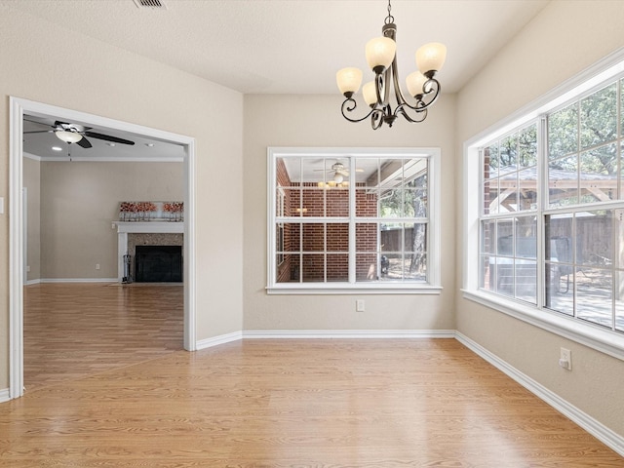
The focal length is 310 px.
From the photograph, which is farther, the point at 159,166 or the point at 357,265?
the point at 159,166

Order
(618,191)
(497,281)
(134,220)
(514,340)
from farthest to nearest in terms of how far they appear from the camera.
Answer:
(134,220)
(497,281)
(514,340)
(618,191)

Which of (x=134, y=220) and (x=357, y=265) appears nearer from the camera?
(x=357, y=265)

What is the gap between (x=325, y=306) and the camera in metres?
3.69

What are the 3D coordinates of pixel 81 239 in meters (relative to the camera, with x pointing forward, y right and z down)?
(7.60, -5.57, 0.13)

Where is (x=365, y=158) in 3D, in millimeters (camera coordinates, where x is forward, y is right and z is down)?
(3773, 637, -906)

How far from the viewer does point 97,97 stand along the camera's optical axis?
8.86 ft

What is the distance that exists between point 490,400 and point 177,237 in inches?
283

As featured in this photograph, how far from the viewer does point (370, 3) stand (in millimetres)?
2242

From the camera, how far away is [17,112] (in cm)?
230

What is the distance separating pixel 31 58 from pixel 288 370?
3.19 meters

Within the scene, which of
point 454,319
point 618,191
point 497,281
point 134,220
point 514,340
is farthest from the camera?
point 134,220

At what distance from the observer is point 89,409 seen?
2152mm

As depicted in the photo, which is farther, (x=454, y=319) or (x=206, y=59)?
(x=454, y=319)

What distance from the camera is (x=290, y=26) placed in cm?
251

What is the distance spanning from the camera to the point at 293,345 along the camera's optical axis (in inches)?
135

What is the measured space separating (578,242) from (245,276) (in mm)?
3036

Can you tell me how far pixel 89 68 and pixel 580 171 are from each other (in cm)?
385

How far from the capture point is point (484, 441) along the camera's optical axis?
1.83 metres

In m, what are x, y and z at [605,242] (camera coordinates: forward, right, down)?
(1.93, 1.80, 0.05)

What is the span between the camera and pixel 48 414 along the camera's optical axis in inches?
82.6

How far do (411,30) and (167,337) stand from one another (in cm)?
396

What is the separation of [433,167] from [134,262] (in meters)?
7.09
